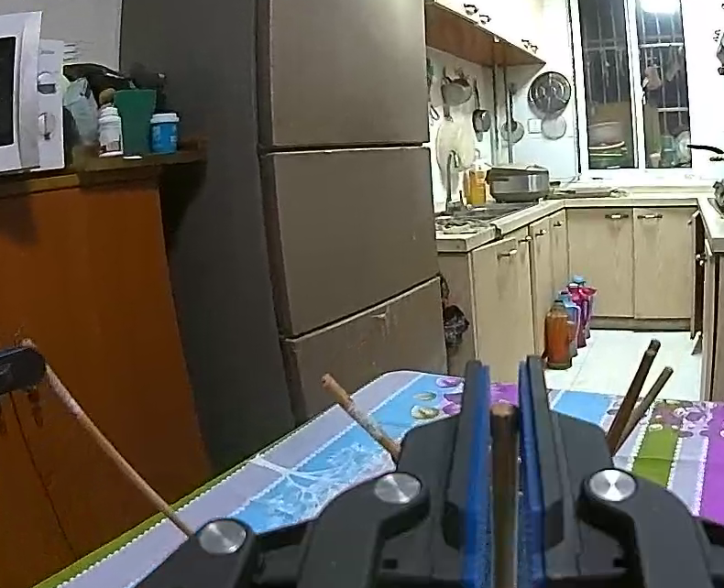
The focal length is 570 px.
Find which of the tall fridge seen at <337, 149> and the orange cabinet seen at <44, 332> lies farther from the camera.
tall fridge
Report the depth value at the spot at <257, 522>. Use mm. Digits only.
557
Tell me which of the spot at <388, 58> and the spot at <452, 139> is more distant from the lens.
spot at <452, 139>
What's the depth of the spot at <260, 245> in this frame (mm)? Digits only.
1070
